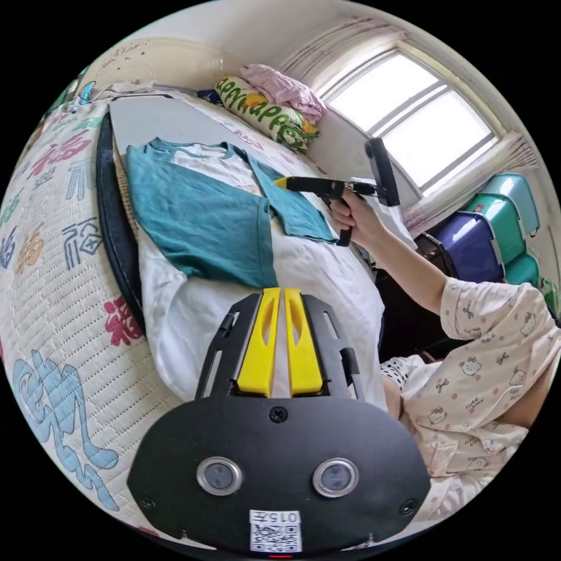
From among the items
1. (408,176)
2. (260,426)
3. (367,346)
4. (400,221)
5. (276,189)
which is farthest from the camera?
(408,176)

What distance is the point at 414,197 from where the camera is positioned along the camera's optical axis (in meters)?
1.374

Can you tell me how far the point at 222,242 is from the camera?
11.12 inches

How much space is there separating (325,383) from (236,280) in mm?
232

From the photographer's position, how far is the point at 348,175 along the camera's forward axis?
1.666 m

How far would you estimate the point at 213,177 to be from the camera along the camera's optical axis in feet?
1.178

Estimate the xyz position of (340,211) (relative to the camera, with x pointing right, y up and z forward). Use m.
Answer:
(0.105, 0.135, 0.267)

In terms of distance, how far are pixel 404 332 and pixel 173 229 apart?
5.073 ft

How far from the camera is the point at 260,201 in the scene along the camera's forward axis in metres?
0.410

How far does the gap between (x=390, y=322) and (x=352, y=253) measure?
0.864m

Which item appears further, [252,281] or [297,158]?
[297,158]

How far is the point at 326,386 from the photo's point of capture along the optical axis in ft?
0.198

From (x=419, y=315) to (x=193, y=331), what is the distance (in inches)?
56.82

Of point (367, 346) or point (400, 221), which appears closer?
point (367, 346)

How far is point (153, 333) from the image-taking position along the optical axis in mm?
165

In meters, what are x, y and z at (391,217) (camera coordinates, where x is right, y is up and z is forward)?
(0.609, 0.387, 0.751)

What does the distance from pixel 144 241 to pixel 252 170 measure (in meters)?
0.469

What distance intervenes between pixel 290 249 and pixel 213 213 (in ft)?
0.650

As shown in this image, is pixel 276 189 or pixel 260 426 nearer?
pixel 260 426

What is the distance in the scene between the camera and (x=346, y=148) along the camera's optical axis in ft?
4.945

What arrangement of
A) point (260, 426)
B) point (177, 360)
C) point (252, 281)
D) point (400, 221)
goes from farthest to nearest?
point (400, 221) > point (252, 281) > point (177, 360) > point (260, 426)

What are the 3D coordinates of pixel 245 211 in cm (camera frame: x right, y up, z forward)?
(-8.9, 17.6, 36.0)

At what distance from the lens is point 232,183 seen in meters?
0.394
